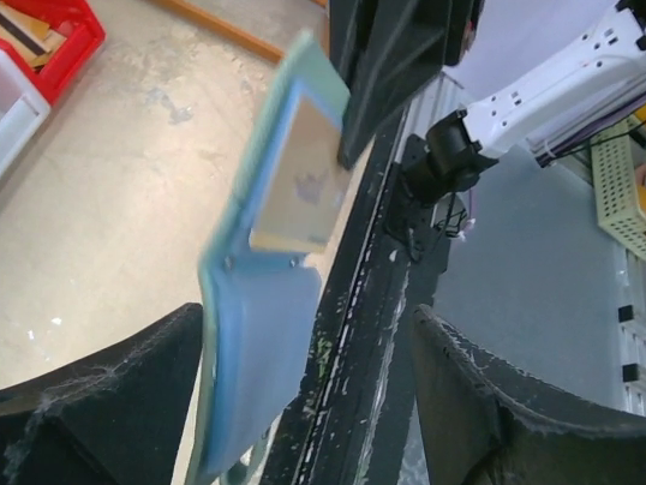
> How far is the point at [423, 185] from where the picture was taken? Report lengths in centimeters. No need to be exact.
About 66 cm
> How far away does the point at [542, 93] sit from the point where this was shot? Report lengths in centimeters. No need to be exact.
About 50 cm
> In the actual world, the point at [587, 33] is how far from the point at [485, 429]? Report lengths in centimeters. No need to be exact.
About 52 cm
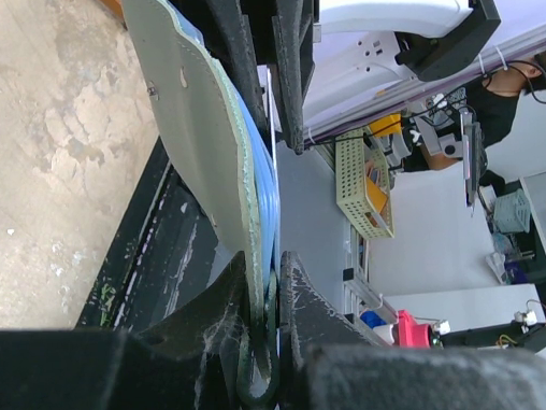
> How far is the point at [475, 267] from where the picture was taken? Report lengths in centimeters. No need to be exact.
About 286 cm
> How far away does the point at [369, 142] sit from the point where this was shot? Report lengths in centimeters. No need to be exact.
About 122 cm
> In the actual world, the point at [196, 250] is how far from the point at [369, 142]? Report lengths in centimeters. No need to be exact.
About 78 cm
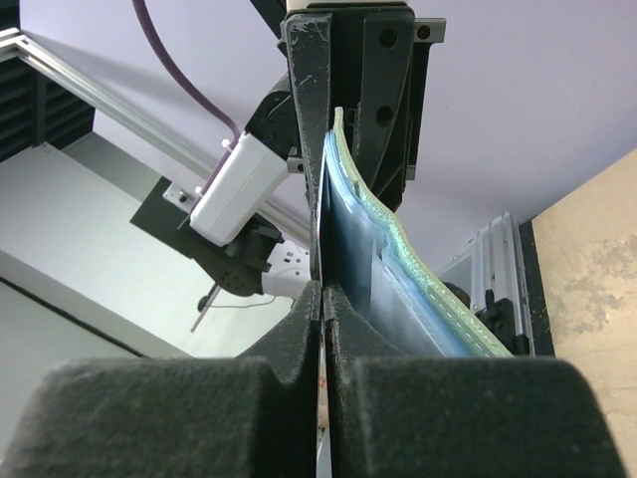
> How far is the point at [71, 215] from where the picture was taken? Report lengths in centimeters. No need to be exact.
About 280 cm
> How far away does the point at [485, 340] sit from the point where this was shot? Report lengths in centimeters. No need to be exact.
About 9 cm
> In the actual world, the point at [37, 156] is how far from the point at [385, 260]? Report lengths in centimeters. No need to be exact.
About 361 cm
